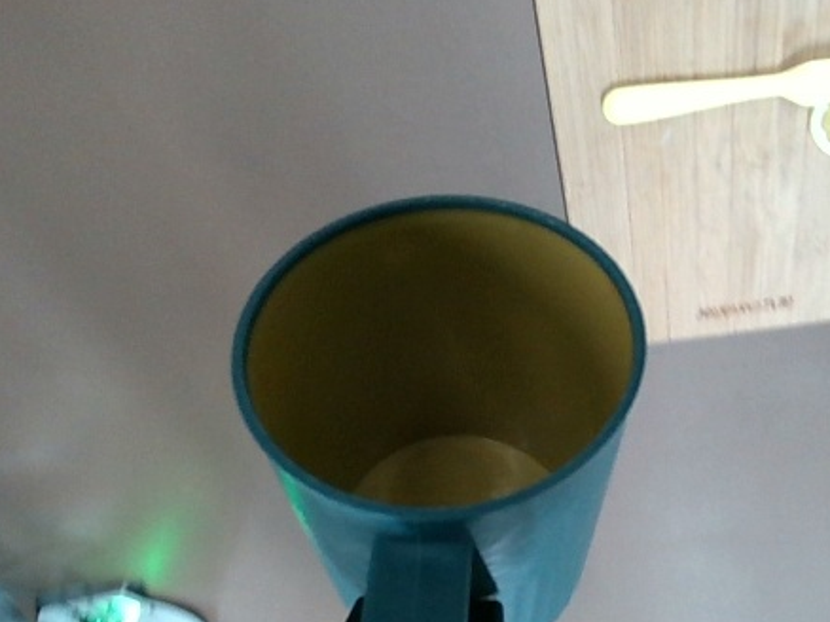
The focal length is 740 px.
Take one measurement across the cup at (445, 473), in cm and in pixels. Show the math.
Physical span ≈ 7.1 cm
Edges: (308, 531), (633, 395)
Apparent span = √((633 − 308)² + (531 − 395)²) = 352 px
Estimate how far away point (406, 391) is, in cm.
21.7
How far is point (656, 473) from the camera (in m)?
0.710
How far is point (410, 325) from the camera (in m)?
0.203
